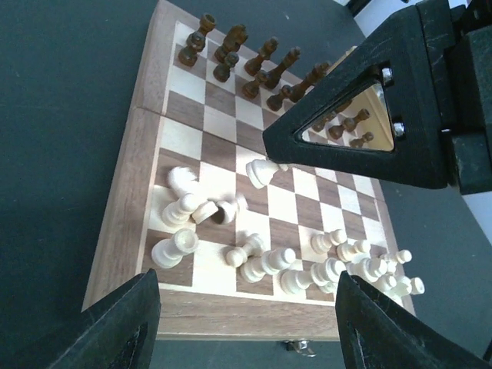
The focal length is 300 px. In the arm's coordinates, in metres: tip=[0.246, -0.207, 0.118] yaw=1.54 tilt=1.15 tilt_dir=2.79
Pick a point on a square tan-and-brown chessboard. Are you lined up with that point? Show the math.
Square tan-and-brown chessboard: pixel (194, 121)
Going straight down, the gripper lands at: (138, 333)
Gap right in the image ≈ 0.001 m
Gap up in the image ≈ 0.147 m
Image right, in the arm's axes = (cos(yaw), sin(yaw)) = (cos(1.54), sin(1.54)) = (0.031, 1.000)
Image up, in the arm's axes = (-sin(yaw), cos(yaw)) = (-1.000, 0.031)
Move = gap right × image right + gap up × image up = 0.001 × (0.031, 1.000) + 0.147 × (-1.000, 0.031) = (-0.147, 0.006) m
Target = tip + move = (0.246, -0.207) + (-0.147, 0.006) = (0.099, -0.201) m
Distance to move = √((-0.147)² + 0.006²) = 0.147 m
Lined up (within 0.02 m)? 0.147 ≥ 0.02, so no
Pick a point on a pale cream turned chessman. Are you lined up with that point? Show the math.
Pale cream turned chessman: pixel (321, 242)
Going straight down, the gripper lands at: (138, 333)
Gap right in the image ≈ 0.123 m
Gap up in the image ≈ 0.076 m
Image right, in the arm's axes = (cos(yaw), sin(yaw)) = (cos(1.54), sin(1.54)) = (0.031, 1.000)
Image up, in the arm's axes = (-sin(yaw), cos(yaw)) = (-1.000, 0.031)
Move = gap right × image right + gap up × image up = 0.123 × (0.031, 1.000) + 0.076 × (-1.000, 0.031) = (-0.072, 0.125) m
Target = tip + move = (0.246, -0.207) + (-0.072, 0.125) = (0.174, -0.082) m
Distance to move = √((-0.072)² + 0.125²) = 0.144 m
Lined up (within 0.02 m)? 0.144 ≥ 0.02, so no
